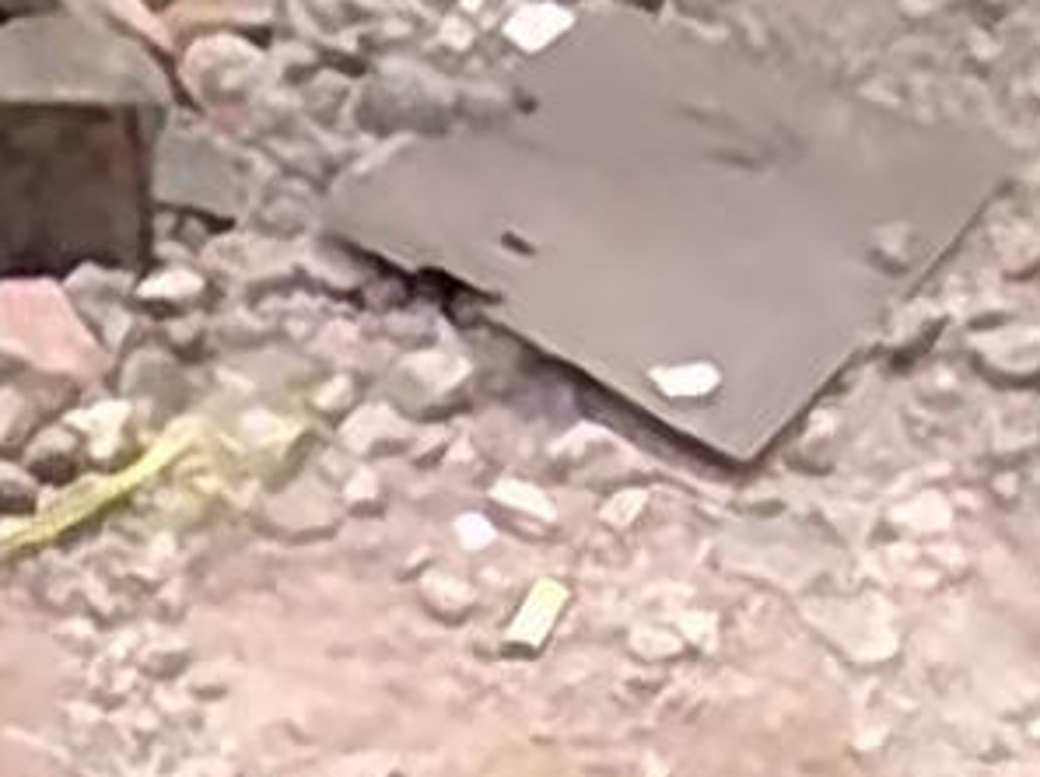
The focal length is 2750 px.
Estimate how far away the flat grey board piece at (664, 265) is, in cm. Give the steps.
Edge pixels: (387, 146), (816, 396)
Real size ≈ 16.0 cm
Apparent size = √((816 - 387)² + (396 - 146)²) = 497 px
Distance = focal length · real size / apparent size = 2750 · 16.0 / 497 = 88.5 cm
